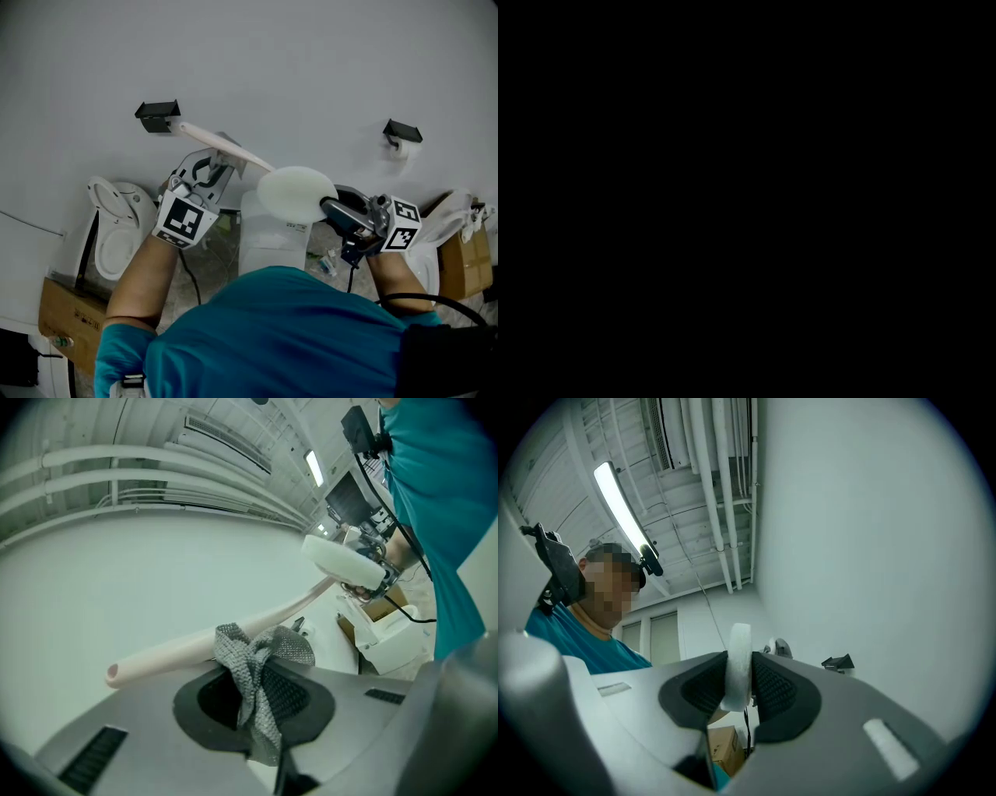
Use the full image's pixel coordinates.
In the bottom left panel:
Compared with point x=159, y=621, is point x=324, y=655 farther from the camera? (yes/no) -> Yes.
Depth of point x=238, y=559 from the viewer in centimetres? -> 106.7 cm.
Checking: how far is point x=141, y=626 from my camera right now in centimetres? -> 44.5 cm.
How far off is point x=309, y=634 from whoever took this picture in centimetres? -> 81.7 cm.
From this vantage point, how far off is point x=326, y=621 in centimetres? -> 124.8 cm.
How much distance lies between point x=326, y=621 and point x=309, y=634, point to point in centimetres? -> 60.2 cm.
